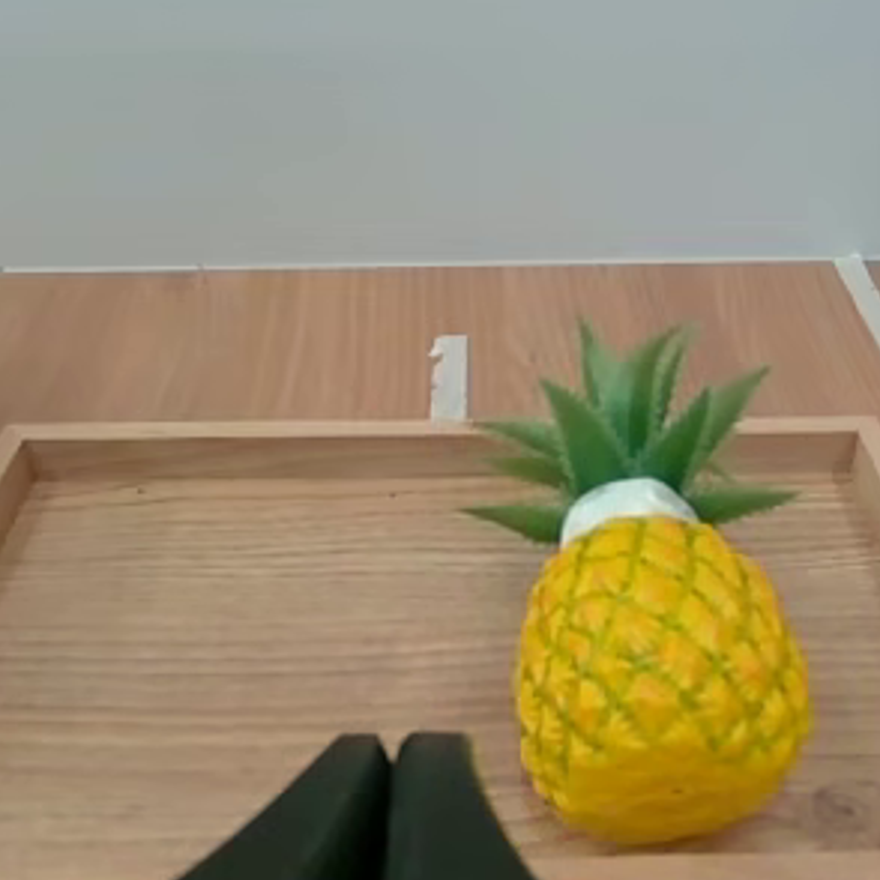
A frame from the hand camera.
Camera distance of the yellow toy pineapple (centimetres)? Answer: About 20.9 cm.
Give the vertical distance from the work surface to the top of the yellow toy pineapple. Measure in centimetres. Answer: About 6.8 cm.
